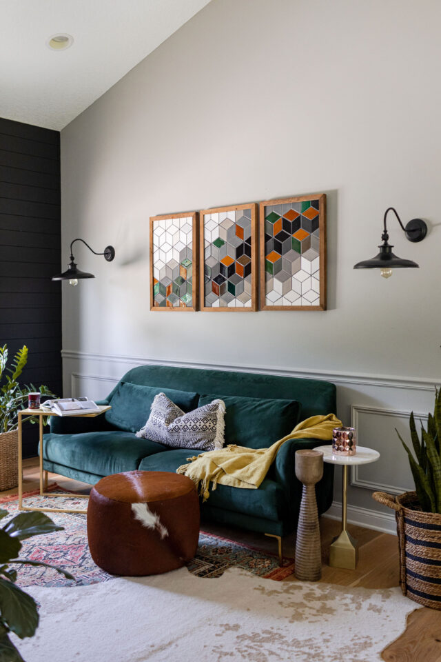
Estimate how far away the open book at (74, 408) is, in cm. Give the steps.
Opposite edges: (41, 408), (97, 404)
Physical size: about 36.4 cm
Size in the image = sqrt((97 - 41)^2 + (408 - 404)^2) = 56 px
Focal length: about 600 px
Distance = focal length * physical size / size in the image = 600 * 36.4 / 56 = 390.0 cm
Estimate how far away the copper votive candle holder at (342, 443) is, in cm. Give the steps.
Opposite edges: (343, 426), (343, 456)
Physical size: about 14.7 cm
Size in the image = 456 - 426 = 30 px
Distance = focal length * physical size / size in the image = 600 * 14.7 / 30 = 294.0 cm
